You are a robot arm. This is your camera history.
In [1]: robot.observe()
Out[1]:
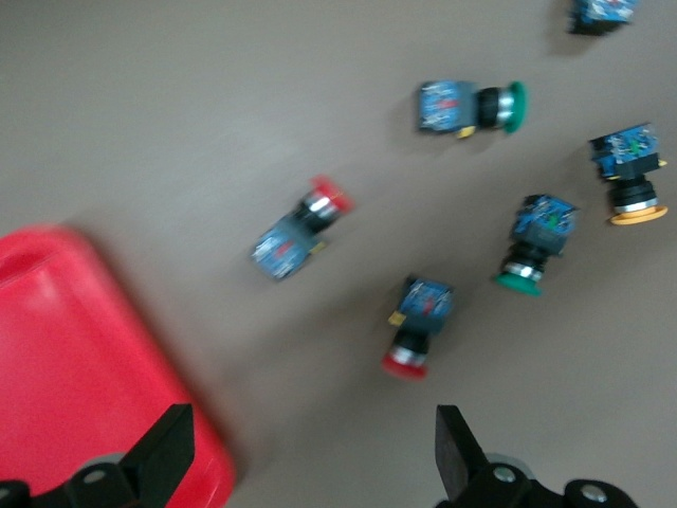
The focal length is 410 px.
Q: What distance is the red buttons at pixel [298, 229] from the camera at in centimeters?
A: 30.1
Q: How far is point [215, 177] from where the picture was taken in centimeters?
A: 31.7
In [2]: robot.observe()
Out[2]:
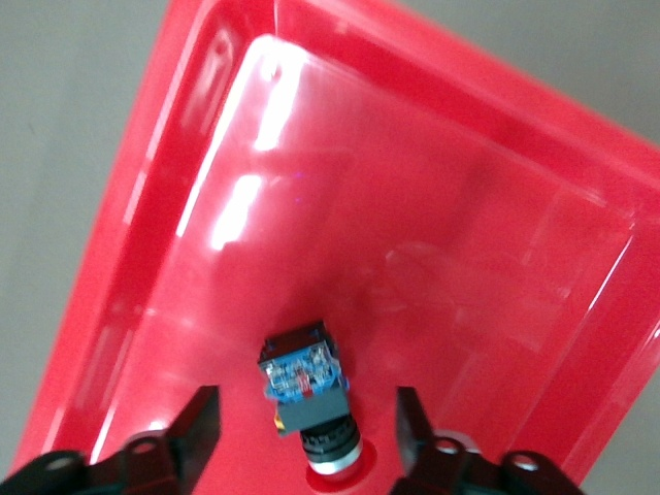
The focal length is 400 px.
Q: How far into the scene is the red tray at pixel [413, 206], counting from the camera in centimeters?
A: 19.5
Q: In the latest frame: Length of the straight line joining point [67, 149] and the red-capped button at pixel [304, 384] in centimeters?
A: 15.1
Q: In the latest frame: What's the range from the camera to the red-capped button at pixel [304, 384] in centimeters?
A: 17.9
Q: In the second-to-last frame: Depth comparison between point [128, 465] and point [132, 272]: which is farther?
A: point [132, 272]
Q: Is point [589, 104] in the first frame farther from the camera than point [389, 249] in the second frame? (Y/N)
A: Y.
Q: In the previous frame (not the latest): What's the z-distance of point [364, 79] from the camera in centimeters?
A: 31.7
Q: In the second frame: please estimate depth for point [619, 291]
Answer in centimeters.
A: 20.4
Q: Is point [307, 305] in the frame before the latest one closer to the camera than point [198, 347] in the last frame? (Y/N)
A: N.
